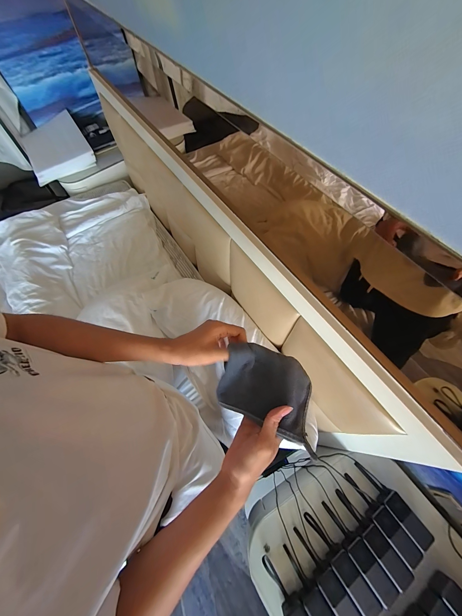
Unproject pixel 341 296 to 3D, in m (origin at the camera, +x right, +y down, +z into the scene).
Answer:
(0.551, -0.058, 1.142)

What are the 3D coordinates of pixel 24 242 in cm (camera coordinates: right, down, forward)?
(-93.7, -29.8, 104.3)

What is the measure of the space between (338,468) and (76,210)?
65.46 inches

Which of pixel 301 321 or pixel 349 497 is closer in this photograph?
pixel 301 321

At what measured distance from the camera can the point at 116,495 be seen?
23.4 centimetres

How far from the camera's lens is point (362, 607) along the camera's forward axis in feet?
1.824

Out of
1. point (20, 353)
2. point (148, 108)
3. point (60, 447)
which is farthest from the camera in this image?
point (148, 108)

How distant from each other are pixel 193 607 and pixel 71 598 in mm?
1225

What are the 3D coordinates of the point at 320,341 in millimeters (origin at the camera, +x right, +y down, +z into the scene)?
(217, 80, 557)

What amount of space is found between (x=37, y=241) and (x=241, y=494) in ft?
4.284

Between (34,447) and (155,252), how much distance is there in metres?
1.104

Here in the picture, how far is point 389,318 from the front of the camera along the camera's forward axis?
1.005 m

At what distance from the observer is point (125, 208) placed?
127.7 cm

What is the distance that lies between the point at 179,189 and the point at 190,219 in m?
0.129

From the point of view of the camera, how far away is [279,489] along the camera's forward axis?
31.49 inches

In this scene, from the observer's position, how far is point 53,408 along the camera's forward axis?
231 mm

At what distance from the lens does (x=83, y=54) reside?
128.7 cm

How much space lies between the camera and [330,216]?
105.9cm

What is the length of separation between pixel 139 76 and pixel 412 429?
2.346 m

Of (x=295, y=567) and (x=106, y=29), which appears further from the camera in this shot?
(x=106, y=29)

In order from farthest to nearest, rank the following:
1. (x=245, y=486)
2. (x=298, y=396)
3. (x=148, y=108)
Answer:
(x=148, y=108) > (x=298, y=396) > (x=245, y=486)

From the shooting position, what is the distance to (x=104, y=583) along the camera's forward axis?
0.640 feet
